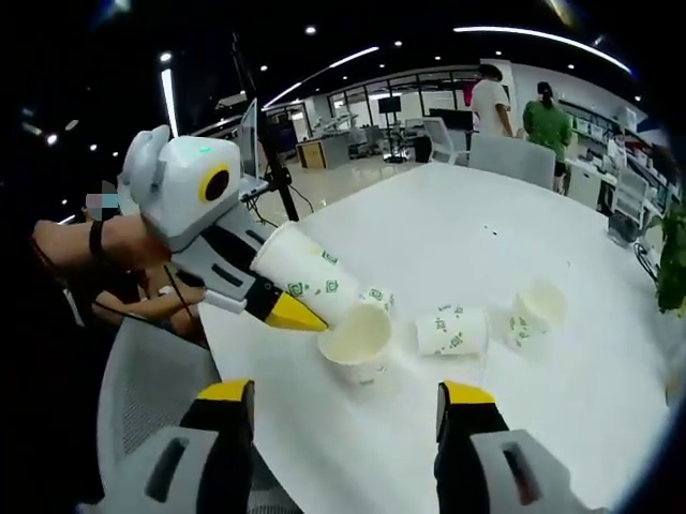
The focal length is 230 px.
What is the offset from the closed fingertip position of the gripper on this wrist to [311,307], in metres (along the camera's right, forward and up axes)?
(-0.037, 0.048, 0.029)

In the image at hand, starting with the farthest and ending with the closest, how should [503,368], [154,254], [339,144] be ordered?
[339,144], [503,368], [154,254]

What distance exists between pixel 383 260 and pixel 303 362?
0.25m

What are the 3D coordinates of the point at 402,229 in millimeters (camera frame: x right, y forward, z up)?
(139, 518, 107)

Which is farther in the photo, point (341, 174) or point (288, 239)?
point (341, 174)

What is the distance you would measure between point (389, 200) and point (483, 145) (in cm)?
66.6

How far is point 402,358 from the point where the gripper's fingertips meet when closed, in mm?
163

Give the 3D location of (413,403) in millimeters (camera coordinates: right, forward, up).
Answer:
(78, 218, -147)

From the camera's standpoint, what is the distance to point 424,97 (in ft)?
12.66

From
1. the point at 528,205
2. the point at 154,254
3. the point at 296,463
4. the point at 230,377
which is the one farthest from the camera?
the point at 528,205

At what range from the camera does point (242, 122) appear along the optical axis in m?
0.58

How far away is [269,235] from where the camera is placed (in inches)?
7.38

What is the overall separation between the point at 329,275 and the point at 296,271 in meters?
0.03

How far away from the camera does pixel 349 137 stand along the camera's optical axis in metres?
4.52

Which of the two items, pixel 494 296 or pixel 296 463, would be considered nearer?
pixel 296 463

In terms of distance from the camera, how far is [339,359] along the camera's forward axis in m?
0.19

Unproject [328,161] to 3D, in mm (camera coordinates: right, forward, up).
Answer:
(-334, 4326, 2396)

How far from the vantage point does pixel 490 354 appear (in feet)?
0.77

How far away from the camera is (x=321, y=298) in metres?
0.17

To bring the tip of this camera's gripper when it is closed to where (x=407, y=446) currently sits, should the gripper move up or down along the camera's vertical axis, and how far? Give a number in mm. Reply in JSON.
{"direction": "down", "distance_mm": 125}

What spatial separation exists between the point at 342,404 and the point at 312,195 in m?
3.30

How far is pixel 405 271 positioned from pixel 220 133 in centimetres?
624.3

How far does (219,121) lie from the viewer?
4062 mm

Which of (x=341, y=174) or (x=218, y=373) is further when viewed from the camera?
(x=341, y=174)

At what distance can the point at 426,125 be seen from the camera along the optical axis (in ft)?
5.67

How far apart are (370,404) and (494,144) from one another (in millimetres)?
1147

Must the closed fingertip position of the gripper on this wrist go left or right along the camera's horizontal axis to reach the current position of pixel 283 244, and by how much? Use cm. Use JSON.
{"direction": "left", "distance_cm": 5.8}
